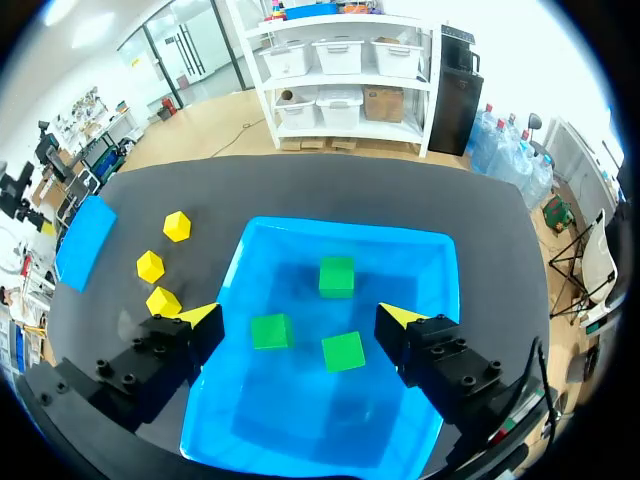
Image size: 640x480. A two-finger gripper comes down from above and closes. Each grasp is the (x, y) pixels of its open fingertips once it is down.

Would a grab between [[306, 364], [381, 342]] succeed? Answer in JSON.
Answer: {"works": true}

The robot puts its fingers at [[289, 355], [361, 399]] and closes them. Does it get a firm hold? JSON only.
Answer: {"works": false, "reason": "slips"}

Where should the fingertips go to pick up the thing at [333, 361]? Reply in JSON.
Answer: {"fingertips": [[315, 358], [372, 345]]}

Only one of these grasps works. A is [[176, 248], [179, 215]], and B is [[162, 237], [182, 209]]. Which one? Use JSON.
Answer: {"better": "A", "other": "slips"}

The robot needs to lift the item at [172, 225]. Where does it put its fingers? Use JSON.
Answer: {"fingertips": [[169, 244], [192, 215]]}

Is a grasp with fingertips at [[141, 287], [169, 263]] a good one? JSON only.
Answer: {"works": true}

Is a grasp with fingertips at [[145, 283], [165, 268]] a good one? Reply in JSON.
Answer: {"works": true}

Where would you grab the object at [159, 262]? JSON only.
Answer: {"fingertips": [[143, 279], [165, 260]]}

